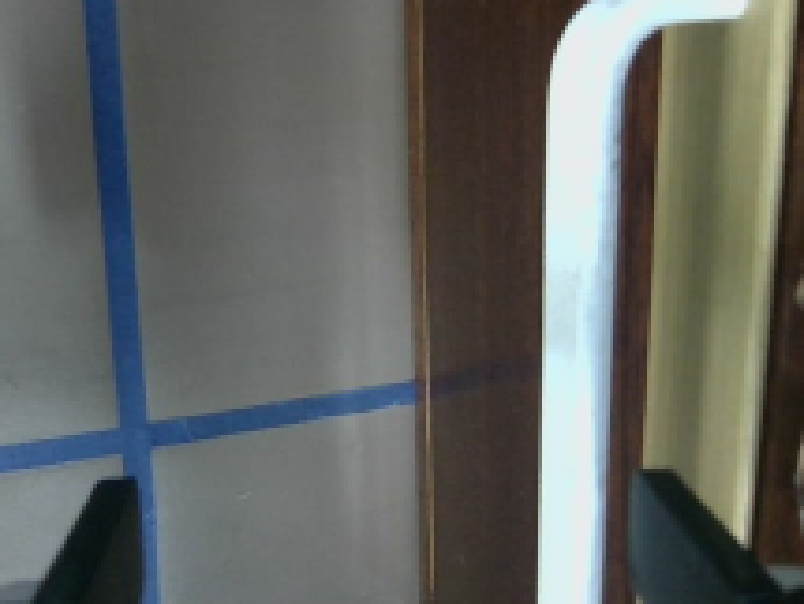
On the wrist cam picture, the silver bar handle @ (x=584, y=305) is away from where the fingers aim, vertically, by 4 cm up.
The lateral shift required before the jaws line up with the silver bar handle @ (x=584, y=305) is 4 cm to the right.
